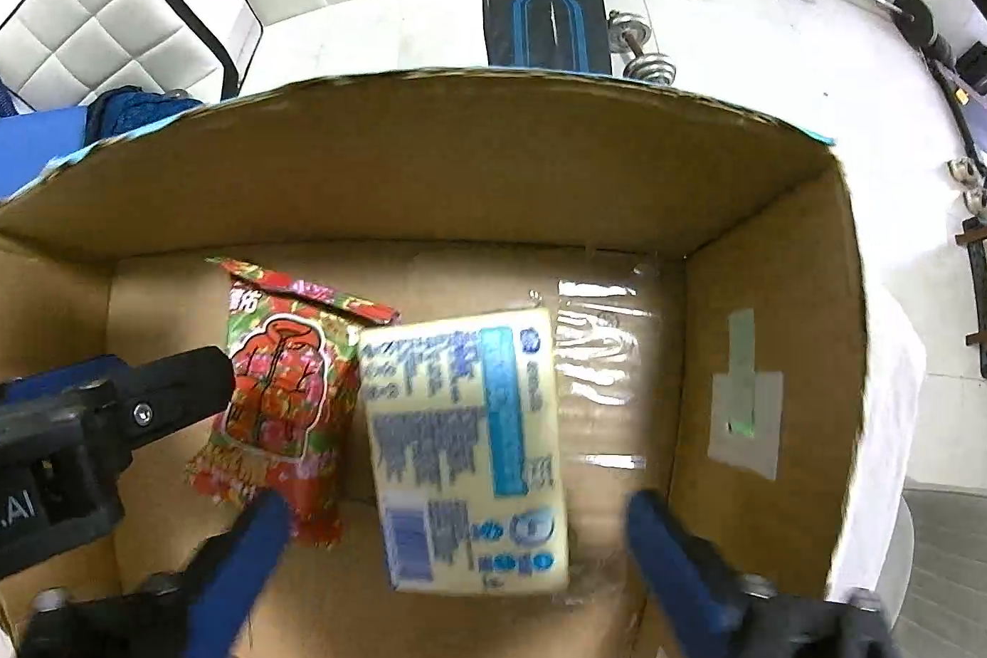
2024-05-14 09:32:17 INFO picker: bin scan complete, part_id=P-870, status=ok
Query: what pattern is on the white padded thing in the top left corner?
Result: quilted diamonds
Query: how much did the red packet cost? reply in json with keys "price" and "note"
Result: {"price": null, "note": "can't tell the price from the photo"}
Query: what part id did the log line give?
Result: P-870
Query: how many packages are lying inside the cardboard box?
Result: two
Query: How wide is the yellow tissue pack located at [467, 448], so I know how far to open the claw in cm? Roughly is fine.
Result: 6 cm
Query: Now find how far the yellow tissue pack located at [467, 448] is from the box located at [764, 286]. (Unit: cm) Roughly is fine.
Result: 10 cm
